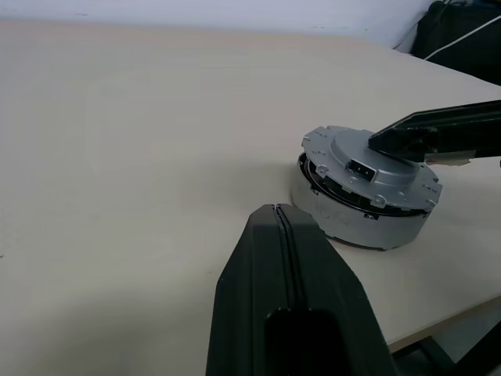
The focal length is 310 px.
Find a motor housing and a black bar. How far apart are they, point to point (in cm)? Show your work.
Motor housing: pixel (356, 223), depth ~ 17.9 cm
Black bar: pixel (437, 133), depth ~ 16.4 cm
Difference in the image plane ~ 6.3 cm
Depth difference = 17.9 - 16.4 = 1.5 cm
Distance = sqrt(difference in the image plane**2 + depth difference**2) = sqrt(6.3**2 + 1.5**2) = 6.5 cm
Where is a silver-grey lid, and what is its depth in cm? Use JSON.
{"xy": [368, 168], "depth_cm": 17.6}
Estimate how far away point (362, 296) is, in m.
0.063
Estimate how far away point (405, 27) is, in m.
1.022
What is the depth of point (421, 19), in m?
1.029
